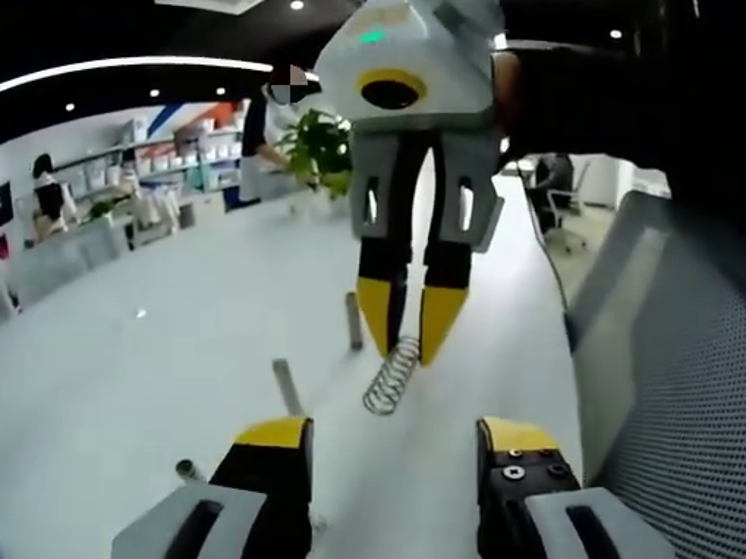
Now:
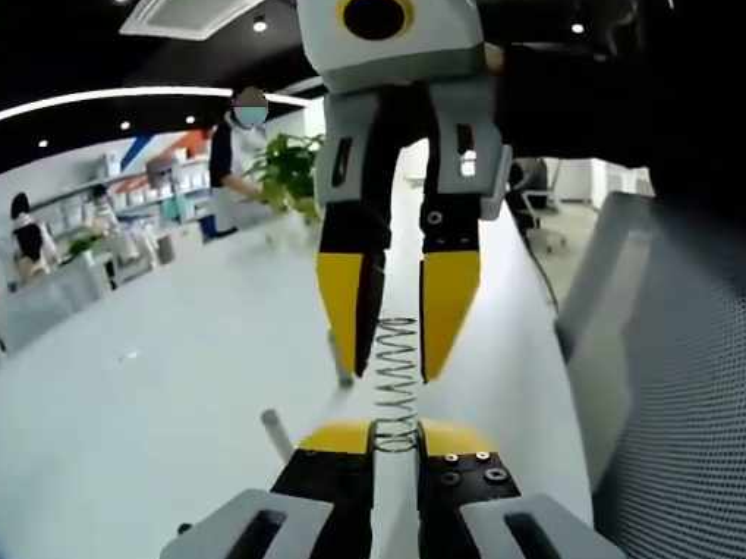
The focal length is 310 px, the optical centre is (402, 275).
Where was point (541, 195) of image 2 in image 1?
[565, 195]
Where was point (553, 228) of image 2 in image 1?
[574, 229]
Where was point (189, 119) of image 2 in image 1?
[220, 91]
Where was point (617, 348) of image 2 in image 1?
[623, 342]
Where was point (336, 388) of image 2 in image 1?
[347, 348]
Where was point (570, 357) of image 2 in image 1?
[577, 348]
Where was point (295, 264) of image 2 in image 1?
[317, 234]
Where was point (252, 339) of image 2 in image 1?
[269, 301]
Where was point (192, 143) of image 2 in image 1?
[221, 114]
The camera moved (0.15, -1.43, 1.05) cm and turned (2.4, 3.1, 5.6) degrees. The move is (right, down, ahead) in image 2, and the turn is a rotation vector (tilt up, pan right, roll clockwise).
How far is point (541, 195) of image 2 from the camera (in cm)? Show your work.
Match in image 1: (565, 195)
Lens distortion: too large to triangulate
Depth by eye ≈ 319.1 cm
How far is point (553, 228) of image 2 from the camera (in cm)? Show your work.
Match in image 1: (574, 229)
Lens distortion: too large to triangulate
Depth by eye ≈ 357.4 cm
